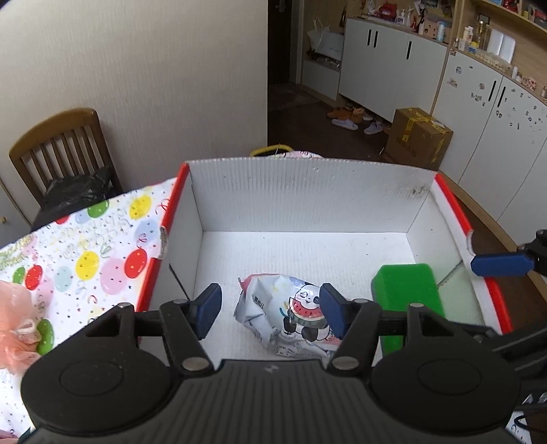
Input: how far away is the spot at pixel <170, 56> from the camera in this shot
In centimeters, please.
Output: 73.7 cm
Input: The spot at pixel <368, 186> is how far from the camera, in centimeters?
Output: 26.1 cm
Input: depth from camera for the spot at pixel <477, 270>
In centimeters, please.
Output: 15.9 cm
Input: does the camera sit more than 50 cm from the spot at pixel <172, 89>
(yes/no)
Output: Yes
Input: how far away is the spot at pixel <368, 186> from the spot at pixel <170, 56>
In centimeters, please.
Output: 89.5 cm
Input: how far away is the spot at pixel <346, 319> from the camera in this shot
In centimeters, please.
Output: 9.7 cm
